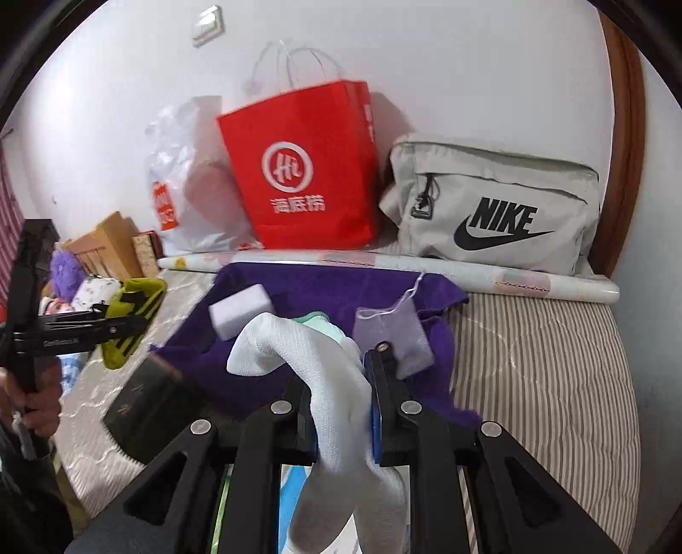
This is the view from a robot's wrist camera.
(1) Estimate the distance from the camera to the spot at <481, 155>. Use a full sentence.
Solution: The camera is separated from the spot at <481, 155> by 0.280 m.
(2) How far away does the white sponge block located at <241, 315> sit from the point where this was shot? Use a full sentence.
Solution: The z-distance from the camera to the white sponge block located at <241, 315> is 0.317 m.
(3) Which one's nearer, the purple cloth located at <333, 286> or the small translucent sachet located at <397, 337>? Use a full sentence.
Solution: The nearer to the camera, of the purple cloth located at <333, 286> and the small translucent sachet located at <397, 337>, is the small translucent sachet.
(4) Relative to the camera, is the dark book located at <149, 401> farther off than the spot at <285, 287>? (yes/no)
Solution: no
